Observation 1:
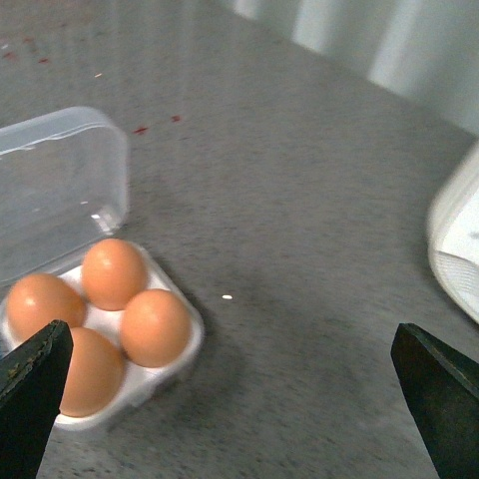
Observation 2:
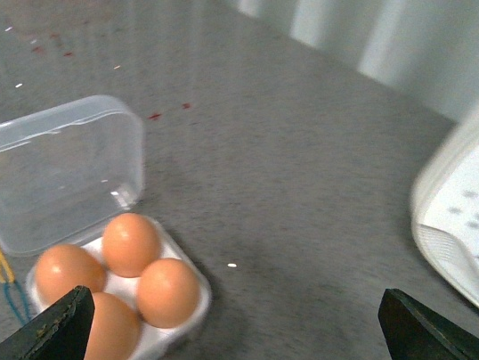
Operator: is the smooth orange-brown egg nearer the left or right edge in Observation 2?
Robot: Left
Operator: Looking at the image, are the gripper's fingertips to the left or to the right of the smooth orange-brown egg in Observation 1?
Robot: Right
